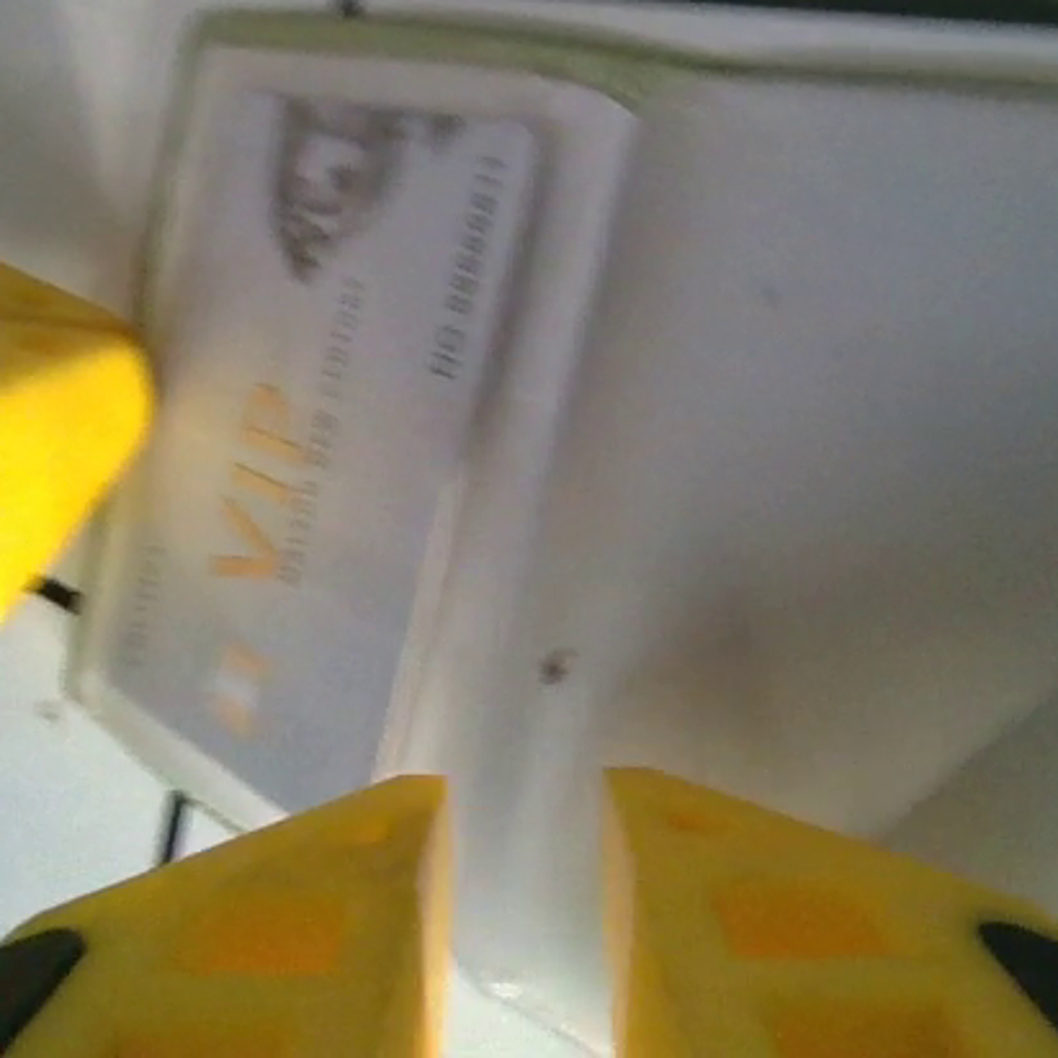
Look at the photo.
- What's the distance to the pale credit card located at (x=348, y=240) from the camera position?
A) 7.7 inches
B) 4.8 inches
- B
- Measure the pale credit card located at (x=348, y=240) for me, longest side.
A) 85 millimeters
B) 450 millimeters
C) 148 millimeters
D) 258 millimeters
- A
